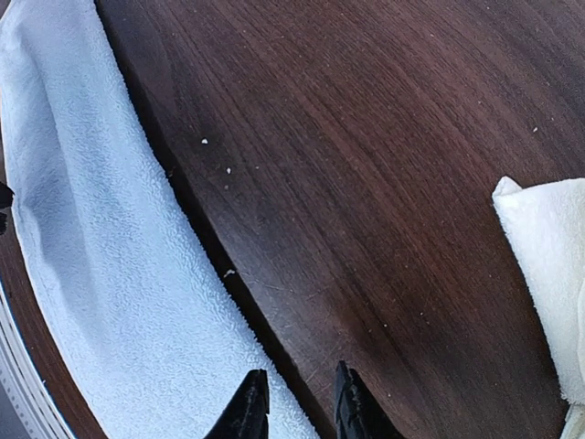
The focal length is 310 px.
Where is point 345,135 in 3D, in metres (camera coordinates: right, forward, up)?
(0.021, 0.132, 0.036)

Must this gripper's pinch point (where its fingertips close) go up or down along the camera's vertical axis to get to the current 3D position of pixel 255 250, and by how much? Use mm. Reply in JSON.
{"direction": "up", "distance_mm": 40}

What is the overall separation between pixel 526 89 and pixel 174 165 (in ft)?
0.598

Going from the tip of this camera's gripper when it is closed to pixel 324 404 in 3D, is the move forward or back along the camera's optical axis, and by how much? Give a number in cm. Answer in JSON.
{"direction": "forward", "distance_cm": 3.9}

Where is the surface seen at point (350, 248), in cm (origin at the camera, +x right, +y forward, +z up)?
(2.3, 13.1, -1.3)

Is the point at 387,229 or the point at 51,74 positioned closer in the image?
the point at 387,229

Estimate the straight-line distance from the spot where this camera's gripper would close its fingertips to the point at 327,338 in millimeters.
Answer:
42

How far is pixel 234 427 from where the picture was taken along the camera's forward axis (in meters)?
0.060

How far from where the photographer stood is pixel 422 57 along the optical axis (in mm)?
123

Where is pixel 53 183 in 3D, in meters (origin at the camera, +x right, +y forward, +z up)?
(-0.180, 0.179, 0.025)

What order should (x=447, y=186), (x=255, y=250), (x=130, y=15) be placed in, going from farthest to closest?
(x=130, y=15), (x=255, y=250), (x=447, y=186)

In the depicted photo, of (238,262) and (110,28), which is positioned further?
(110,28)

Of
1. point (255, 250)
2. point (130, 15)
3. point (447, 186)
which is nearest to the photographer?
point (447, 186)

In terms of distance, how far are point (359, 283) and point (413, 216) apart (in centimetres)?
3.7

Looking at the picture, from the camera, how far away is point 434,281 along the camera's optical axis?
0.398ft

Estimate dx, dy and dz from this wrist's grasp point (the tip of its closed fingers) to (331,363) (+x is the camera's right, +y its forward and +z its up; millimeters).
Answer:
(14, 39, -12)

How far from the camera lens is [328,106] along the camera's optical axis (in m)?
0.134

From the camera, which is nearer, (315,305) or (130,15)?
(315,305)

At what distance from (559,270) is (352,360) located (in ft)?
0.329

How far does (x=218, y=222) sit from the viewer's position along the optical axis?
146 millimetres

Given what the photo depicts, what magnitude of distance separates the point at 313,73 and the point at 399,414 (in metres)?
0.168

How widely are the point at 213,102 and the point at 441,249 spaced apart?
0.424 feet

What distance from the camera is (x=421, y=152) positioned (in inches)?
4.87

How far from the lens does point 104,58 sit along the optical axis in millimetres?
169

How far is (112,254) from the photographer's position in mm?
161

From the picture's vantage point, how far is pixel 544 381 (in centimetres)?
10.4

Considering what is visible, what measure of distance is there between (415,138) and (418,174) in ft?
0.051
